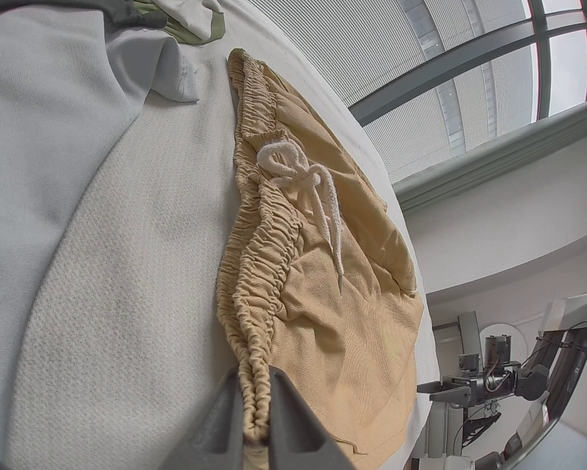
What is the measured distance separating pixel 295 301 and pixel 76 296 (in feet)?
0.312

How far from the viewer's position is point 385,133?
1.394 metres

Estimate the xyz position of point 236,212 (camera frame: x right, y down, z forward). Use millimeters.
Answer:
(-33, -13, 125)

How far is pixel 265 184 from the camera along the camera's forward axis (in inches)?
4.84

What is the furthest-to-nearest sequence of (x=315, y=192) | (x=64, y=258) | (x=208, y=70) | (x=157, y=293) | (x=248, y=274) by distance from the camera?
(x=208, y=70), (x=315, y=192), (x=248, y=274), (x=157, y=293), (x=64, y=258)

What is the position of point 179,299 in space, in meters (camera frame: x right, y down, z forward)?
(-0.047, 0.027, 0.080)

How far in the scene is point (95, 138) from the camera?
0.063m

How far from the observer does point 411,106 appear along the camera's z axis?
1.222 metres

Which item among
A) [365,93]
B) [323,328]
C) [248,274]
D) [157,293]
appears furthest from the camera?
[365,93]

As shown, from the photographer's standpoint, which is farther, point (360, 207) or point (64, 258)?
point (360, 207)

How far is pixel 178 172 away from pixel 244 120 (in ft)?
0.236

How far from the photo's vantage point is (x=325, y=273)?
134 millimetres

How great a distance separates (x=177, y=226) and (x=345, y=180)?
0.151 meters

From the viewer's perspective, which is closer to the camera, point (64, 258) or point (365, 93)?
point (64, 258)

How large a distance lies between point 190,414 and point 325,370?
0.082 m

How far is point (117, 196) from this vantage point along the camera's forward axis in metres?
0.072

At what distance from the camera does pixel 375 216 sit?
232 mm

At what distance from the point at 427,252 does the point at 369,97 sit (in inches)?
52.80

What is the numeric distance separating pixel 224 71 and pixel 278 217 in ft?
0.580

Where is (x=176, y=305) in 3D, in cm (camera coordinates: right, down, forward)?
(-4.7, 2.9, 7.8)

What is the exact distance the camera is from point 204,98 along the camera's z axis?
143 millimetres

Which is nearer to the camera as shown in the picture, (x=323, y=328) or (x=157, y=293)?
(x=157, y=293)

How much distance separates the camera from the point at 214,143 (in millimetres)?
133
